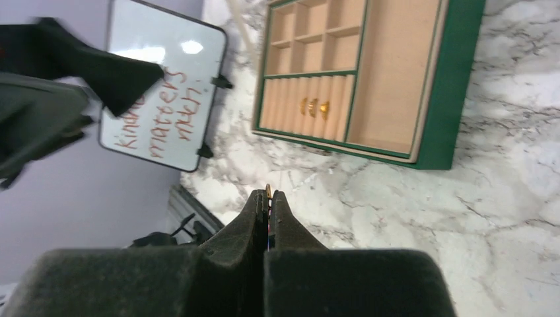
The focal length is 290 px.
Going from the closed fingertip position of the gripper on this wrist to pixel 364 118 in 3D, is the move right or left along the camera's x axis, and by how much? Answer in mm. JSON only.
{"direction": "right", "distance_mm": 82}

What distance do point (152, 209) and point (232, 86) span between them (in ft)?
1.46

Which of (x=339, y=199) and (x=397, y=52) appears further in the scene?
(x=339, y=199)

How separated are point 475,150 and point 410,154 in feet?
0.22

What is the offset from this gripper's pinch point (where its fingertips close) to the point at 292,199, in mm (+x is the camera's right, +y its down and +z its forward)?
(21, 36, 254)

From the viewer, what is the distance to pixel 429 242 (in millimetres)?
258

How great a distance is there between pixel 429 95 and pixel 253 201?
6.20 inches

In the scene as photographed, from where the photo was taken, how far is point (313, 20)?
12.66 inches

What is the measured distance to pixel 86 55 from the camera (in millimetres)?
240

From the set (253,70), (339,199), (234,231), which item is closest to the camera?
(234,231)

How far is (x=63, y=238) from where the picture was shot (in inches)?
26.28

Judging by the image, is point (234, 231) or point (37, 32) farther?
point (37, 32)

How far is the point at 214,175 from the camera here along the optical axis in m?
0.60

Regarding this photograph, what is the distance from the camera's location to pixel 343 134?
0.27 metres

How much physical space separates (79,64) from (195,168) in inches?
15.17

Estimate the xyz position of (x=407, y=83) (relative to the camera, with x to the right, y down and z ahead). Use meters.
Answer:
(0.104, -0.064, 0.237)

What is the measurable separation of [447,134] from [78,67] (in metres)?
0.32

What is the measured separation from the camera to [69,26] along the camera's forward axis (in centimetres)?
58.0

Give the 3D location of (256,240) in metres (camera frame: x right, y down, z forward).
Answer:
(-0.007, 0.023, 0.084)

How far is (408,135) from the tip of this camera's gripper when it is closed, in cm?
14.5

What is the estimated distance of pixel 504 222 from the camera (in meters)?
0.22

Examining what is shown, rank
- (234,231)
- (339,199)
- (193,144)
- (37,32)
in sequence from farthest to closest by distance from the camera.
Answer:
(193,144) > (339,199) > (37,32) > (234,231)

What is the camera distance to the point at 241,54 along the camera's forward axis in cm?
52.5

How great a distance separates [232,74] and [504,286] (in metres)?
0.50

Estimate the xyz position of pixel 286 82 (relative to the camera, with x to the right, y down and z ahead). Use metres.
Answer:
(0.006, -0.091, 0.334)

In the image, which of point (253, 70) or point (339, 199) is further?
point (253, 70)

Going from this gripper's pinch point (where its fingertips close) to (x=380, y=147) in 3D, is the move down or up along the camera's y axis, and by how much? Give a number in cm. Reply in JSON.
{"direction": "up", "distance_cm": 3.0}
